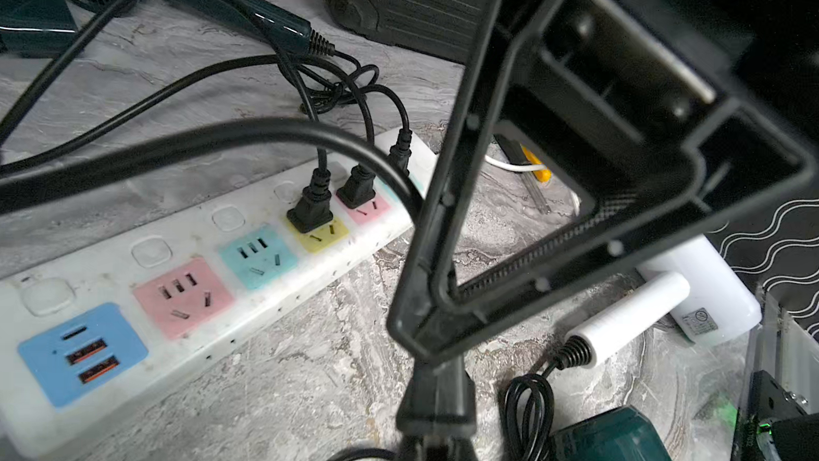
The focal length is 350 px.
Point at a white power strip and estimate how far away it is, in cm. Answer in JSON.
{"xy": [84, 337], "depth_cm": 15.7}
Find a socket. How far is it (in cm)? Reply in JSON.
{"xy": [184, 298], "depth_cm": 18.2}
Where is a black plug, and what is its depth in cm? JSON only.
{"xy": [309, 215], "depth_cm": 22.5}
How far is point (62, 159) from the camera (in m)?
0.220
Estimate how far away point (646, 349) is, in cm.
36.4
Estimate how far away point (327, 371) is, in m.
0.221
